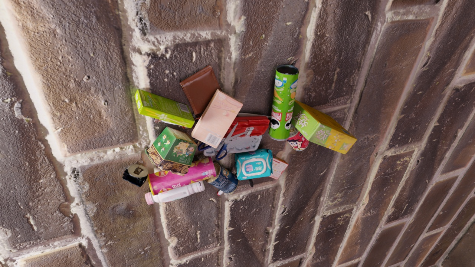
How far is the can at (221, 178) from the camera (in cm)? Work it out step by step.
Edge pixels: (214, 165), (238, 182)
Physical span parallel to the image plane ≈ 10.3 cm
Span in the image = √((238 - 214)² + (182 - 165)²) = 29 px
Focal length ≈ 340 px
Distance from the camera = focal length · physical span / span in the image = 340 · 10.3 / 29 = 120.8 cm
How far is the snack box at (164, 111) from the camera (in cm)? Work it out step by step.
Edge pixels: (135, 99), (194, 119)
Physical span parallel to the image plane ≈ 17.1 cm
Span in the image = √((194 - 135)² + (119 - 99)²) = 62 px
Distance from the camera = focal length · physical span / span in the image = 340 · 17.1 / 62 = 93.8 cm
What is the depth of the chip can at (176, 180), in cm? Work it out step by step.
Edge pixels: (149, 185), (214, 166)
Physical span parallel to the image plane ≈ 21.8 cm
Span in the image = √((214 - 149)² + (185 - 166)²) = 68 px
Distance from the camera = focal length · physical span / span in the image = 340 · 21.8 / 68 = 109.0 cm
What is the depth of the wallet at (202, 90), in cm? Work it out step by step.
Edge pixels: (184, 79), (201, 114)
Physical span parallel to the image plane ≈ 11.1 cm
Span in the image = √((201 - 184)² + (114 - 79)²) = 39 px
Distance from the camera = focal length · physical span / span in the image = 340 · 11.1 / 39 = 96.8 cm
